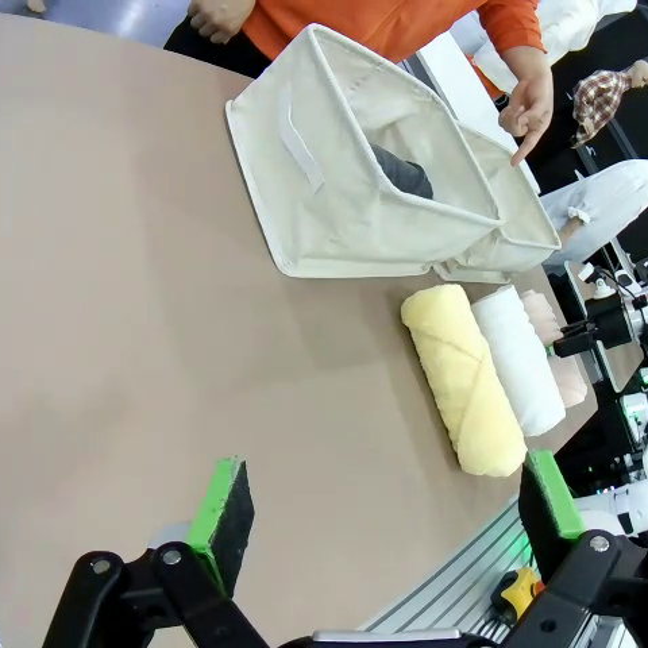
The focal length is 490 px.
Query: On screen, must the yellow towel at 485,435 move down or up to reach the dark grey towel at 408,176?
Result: Up.
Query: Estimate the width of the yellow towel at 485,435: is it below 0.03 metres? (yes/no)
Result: No.
